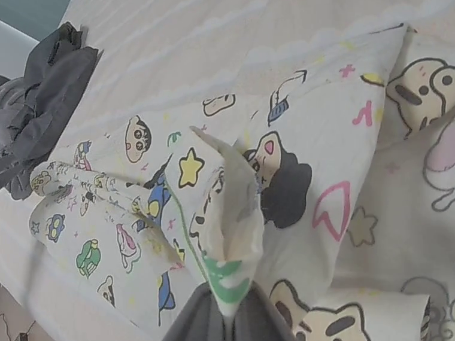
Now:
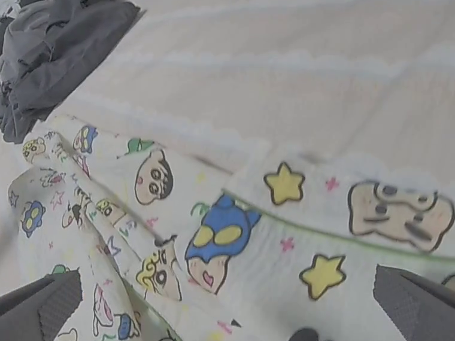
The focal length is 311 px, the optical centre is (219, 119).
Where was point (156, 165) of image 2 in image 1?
[136, 127]
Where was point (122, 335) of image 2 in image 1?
[139, 229]
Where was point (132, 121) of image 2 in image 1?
[113, 121]
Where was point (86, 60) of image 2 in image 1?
[66, 103]
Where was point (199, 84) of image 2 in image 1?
[154, 72]
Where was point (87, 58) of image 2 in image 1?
[67, 101]
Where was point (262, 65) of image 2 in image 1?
[191, 39]
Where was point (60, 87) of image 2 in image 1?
[50, 132]
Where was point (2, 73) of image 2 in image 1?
out of view
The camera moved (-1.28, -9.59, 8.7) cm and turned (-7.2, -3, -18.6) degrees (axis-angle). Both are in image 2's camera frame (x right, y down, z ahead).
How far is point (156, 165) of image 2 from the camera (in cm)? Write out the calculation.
Same point in image 1: (136, 127)
Lens distortion: small
With the camera's turn undone = (136, 127) rotated by (7.2, 3, 18.6) degrees = (160, 64)
Disparity in y = 64 − 165 = -101 px
Pixels from centre = 64 − 119 = -55 px
Depth = (focal length × move down − pixels from centre × move ahead) ÷ disparity = (311 × (-9.59) − (-55) × 8.7) ÷ (-101) = (-2982.49 − (-478.5)) ÷ (-101) = -2503.99 ÷ (-101) = 24.8 cm
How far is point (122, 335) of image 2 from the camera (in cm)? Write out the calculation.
Same point in image 1: (139, 229)
Lens distortion: too large to triangulate
Depth ≈ 16.1 cm
